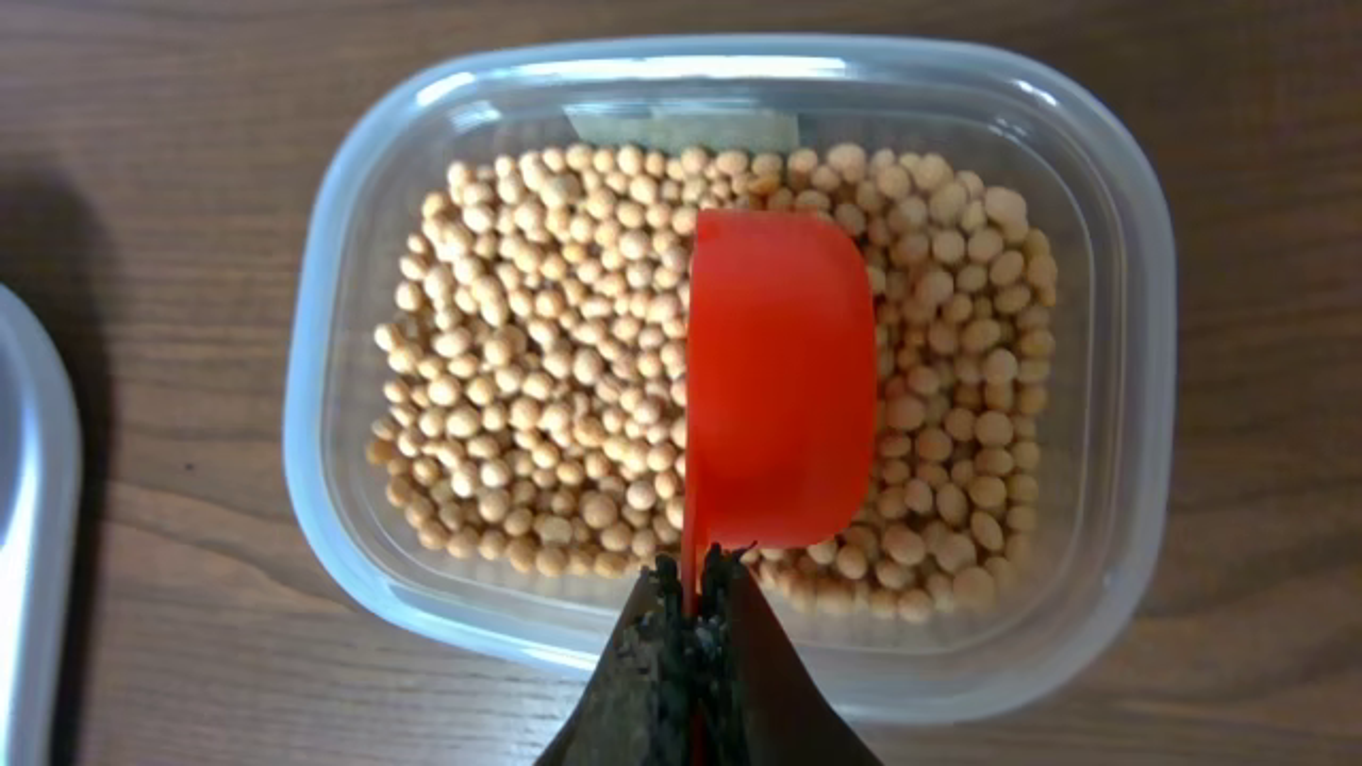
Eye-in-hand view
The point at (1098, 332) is 62 mm above the table.
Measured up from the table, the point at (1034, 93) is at 73 mm.
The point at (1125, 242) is 71 mm above the table.
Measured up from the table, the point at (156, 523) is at 0 mm.
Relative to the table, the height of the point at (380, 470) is 62 mm.
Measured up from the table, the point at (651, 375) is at 48 mm.
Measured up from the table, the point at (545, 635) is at 70 mm.
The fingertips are 99 mm off the table.
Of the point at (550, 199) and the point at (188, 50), the point at (550, 199) is higher.
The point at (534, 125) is 62 mm above the table.
